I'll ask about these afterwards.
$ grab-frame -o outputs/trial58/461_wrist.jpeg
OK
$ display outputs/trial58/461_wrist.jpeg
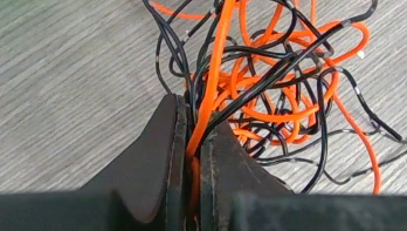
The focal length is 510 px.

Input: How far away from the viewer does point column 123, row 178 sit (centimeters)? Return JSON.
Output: {"value_cm": 9.0}
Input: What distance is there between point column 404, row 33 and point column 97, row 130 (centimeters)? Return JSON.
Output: {"value_cm": 17.5}
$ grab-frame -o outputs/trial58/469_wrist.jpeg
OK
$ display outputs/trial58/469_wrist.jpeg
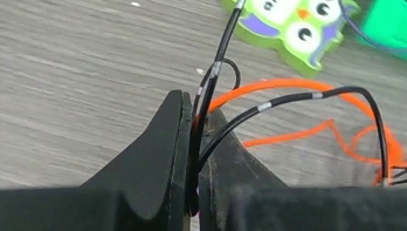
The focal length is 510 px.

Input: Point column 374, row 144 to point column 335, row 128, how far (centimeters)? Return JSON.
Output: {"value_cm": 2.3}
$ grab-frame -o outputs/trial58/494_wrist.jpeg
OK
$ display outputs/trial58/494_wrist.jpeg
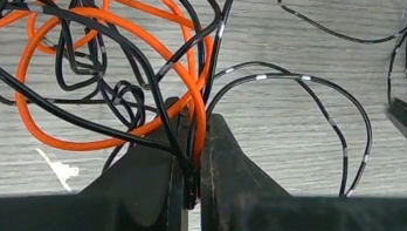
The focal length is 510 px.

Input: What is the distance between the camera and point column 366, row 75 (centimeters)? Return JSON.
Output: {"value_cm": 24.1}
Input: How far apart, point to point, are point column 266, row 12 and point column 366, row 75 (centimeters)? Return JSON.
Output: {"value_cm": 6.7}
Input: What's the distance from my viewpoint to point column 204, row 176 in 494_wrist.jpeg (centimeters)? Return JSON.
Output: {"value_cm": 9.2}
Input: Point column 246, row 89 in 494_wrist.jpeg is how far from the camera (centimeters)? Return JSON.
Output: {"value_cm": 21.8}
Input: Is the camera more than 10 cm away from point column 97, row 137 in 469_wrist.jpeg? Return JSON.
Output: {"value": true}
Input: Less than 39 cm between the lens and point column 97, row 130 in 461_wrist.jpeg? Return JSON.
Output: {"value": true}
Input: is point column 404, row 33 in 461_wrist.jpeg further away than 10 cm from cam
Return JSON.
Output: {"value": true}
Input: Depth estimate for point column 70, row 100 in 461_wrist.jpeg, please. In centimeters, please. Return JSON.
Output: {"value_cm": 24.5}
